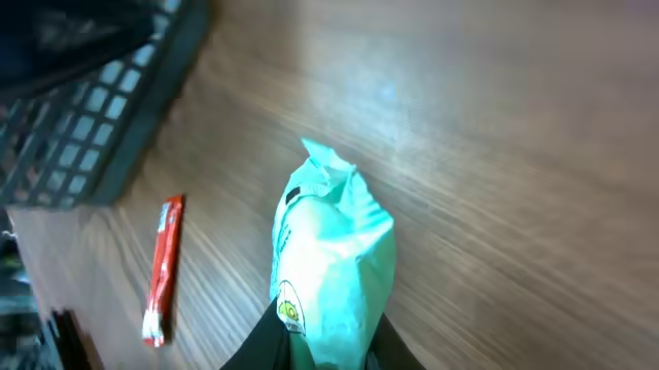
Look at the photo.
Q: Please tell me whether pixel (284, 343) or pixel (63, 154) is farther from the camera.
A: Pixel (63, 154)
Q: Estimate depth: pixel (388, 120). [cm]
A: Roughly 25.3 cm
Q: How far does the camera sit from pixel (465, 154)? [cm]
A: Roughly 21.7 cm
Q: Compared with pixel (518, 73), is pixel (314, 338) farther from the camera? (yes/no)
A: No
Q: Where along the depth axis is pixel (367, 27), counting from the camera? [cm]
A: Roughly 28.6 cm
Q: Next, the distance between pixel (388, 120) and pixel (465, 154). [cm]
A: Roughly 6.4 cm
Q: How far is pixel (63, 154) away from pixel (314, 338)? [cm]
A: Roughly 42.6 cm
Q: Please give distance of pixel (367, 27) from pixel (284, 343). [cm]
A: Roughly 27.9 cm
